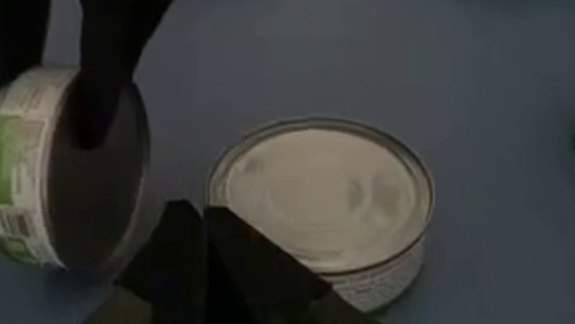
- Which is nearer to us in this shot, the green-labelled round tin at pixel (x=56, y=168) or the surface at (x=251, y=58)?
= green-labelled round tin at pixel (x=56, y=168)
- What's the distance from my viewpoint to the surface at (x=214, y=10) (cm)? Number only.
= 43.2
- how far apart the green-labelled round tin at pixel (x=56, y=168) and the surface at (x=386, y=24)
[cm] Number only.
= 24.8
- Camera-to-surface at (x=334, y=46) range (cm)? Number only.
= 39.0
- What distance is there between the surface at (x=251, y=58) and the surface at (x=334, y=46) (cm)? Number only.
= 4.9
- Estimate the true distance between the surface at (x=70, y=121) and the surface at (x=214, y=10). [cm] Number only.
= 22.4
